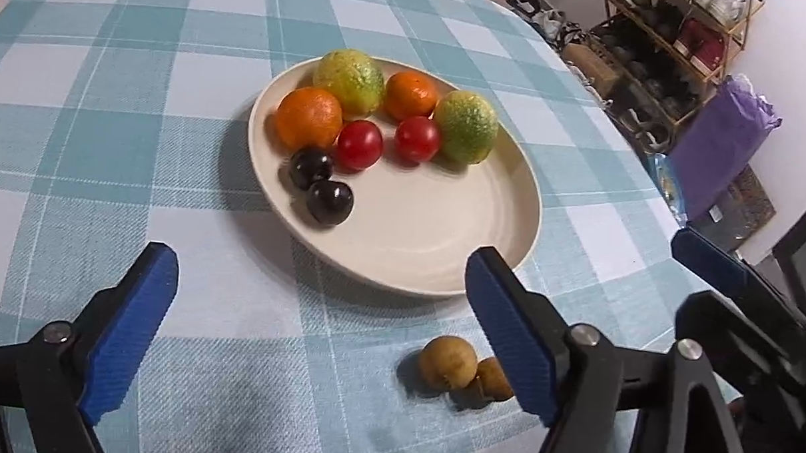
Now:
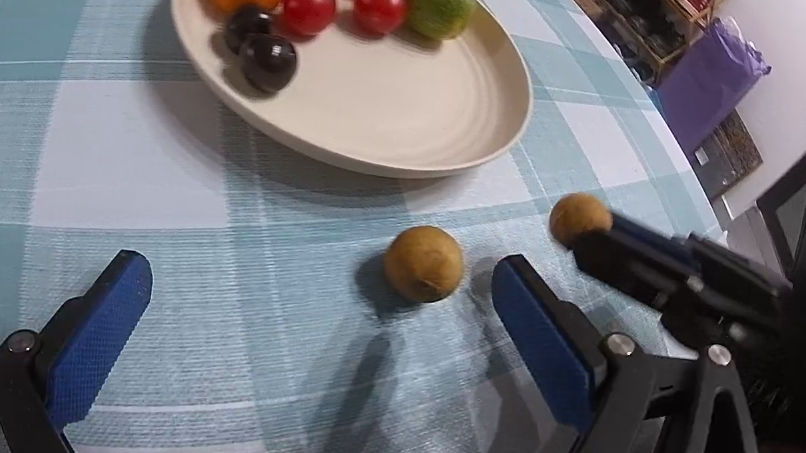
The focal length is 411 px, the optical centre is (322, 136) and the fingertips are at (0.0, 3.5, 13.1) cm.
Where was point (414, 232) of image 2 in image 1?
[442, 340]
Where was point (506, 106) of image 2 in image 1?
[520, 224]
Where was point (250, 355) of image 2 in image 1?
[320, 429]
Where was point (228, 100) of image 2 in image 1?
[295, 233]
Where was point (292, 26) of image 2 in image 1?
[346, 163]
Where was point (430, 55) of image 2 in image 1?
[458, 179]
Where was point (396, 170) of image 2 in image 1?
[429, 294]
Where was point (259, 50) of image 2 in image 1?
[323, 192]
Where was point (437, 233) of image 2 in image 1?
[459, 341]
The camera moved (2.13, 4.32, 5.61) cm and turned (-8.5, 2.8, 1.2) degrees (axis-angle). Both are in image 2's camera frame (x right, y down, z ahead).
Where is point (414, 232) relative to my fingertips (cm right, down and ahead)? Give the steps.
In image 1: (442, 340)
Lens distortion: too large to triangulate
Depth by eye ~ 16.7 cm
Right of the camera ~ 3.9 cm
Down from the camera ~ 4.1 cm
Offset = (right, down, depth) - fingertips = (3.9, 4.1, 16.7) - (0.0, 3.5, 13.1) = (3.9, 0.6, 3.6) cm
Would closing now pinch that exact spot? no
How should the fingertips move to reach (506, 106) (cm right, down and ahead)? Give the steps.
In image 1: (520, 224)
Lens distortion: too large to triangulate
Depth by eye ~ 25.8 cm
Right of the camera ~ 12.5 cm
Down from the camera ~ -2.0 cm
Offset = (right, down, depth) - fingertips = (12.5, -2.0, 25.8) - (0.0, 3.5, 13.1) = (12.5, -5.5, 12.7) cm
Would closing now pinch that exact spot? no
